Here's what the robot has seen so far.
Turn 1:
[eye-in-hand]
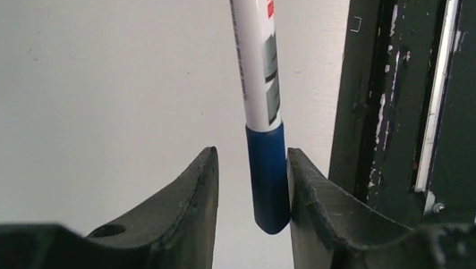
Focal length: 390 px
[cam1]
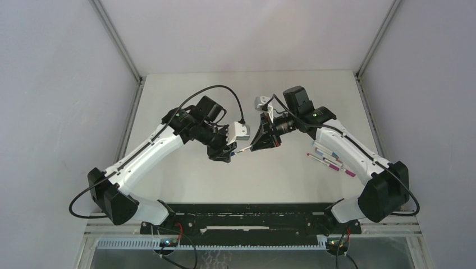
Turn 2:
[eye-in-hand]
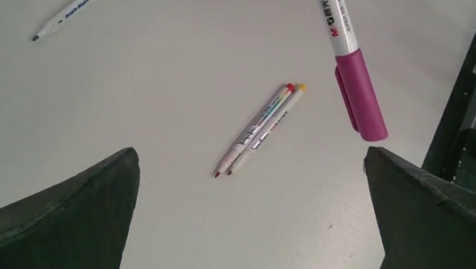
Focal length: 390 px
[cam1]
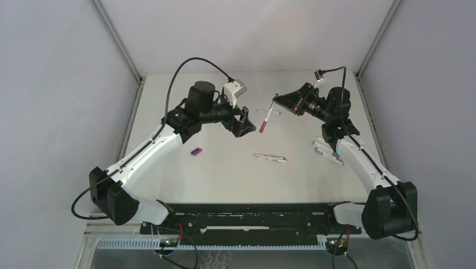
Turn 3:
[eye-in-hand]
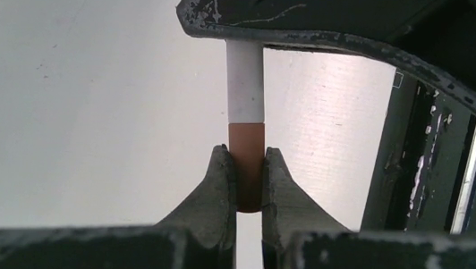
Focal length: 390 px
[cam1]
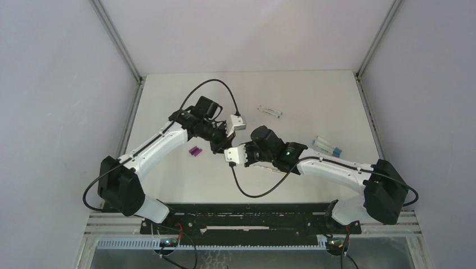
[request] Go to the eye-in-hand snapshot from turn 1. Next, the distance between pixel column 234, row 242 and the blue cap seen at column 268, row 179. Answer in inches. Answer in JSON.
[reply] {"value_in": 11.0}
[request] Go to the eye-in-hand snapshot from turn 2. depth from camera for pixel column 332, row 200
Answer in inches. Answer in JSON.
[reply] {"value_in": 16.6}
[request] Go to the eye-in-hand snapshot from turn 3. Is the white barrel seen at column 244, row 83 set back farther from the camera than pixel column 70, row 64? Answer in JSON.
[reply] {"value": false}
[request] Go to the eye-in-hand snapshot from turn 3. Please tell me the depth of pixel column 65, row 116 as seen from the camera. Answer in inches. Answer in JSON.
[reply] {"value_in": 10.8}
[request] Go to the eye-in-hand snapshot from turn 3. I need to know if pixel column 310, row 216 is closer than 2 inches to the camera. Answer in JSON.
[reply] {"value": false}
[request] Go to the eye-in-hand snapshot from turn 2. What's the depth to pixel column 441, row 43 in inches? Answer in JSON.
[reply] {"value_in": 19.2}
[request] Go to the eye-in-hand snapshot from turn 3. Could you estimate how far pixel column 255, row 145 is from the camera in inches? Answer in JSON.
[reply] {"value_in": 5.1}
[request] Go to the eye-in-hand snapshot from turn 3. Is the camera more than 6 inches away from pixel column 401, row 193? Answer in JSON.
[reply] {"value": true}
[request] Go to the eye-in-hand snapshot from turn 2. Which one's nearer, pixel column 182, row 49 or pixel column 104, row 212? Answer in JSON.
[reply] {"value": "pixel column 104, row 212"}
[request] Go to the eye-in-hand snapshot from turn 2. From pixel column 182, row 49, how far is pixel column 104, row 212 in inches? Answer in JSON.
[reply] {"value_in": 13.2}
